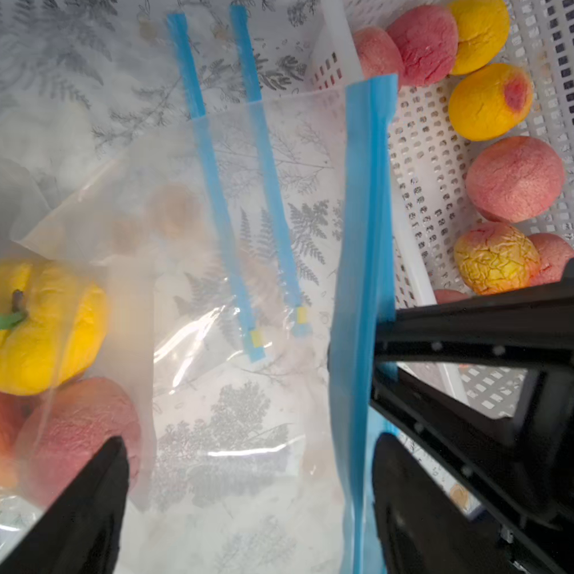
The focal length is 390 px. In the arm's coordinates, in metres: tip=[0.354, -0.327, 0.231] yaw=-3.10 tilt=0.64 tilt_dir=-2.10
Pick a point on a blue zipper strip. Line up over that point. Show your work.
Blue zipper strip: at (177, 19)
Spot straight below the gripper: (143, 320)
Gap right in the image ≈ 0.023 m
Gap up in the image ≈ 0.218 m
Image right, in the arm's axes = (cos(yaw), sin(yaw)) = (cos(-3.10), sin(-3.10)) = (-0.999, -0.042)
Image up, in the arm's axes = (-sin(yaw), cos(yaw)) = (0.042, -0.999)
Move = gap right × image right + gap up × image up = 0.023 × (-0.999, -0.042) + 0.218 × (0.042, -0.999) = (-0.014, -0.219) m
Target = tip + move = (0.354, -0.327) + (-0.014, -0.219) = (0.340, -0.546) m
Distance to move = √((-0.014)² + (-0.219)²) = 0.219 m
Lined up already (within 0.02 m)? 0.219 ≥ 0.02, so no
